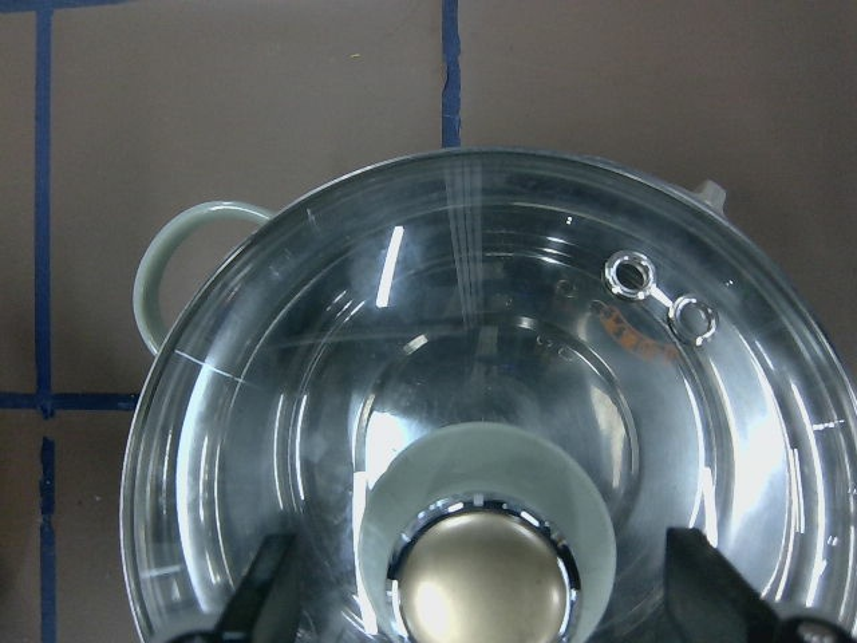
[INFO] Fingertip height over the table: 18 centimetres.
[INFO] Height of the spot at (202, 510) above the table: 12 centimetres.
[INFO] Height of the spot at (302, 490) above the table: 9 centimetres.
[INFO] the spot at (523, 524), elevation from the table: 19 centimetres.
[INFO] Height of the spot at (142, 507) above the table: 14 centimetres.
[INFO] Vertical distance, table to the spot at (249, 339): 12 centimetres.
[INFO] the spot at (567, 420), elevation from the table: 5 centimetres.
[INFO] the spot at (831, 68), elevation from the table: 0 centimetres.
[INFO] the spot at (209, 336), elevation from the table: 13 centimetres.
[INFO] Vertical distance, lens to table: 34 centimetres.
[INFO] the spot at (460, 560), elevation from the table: 20 centimetres.
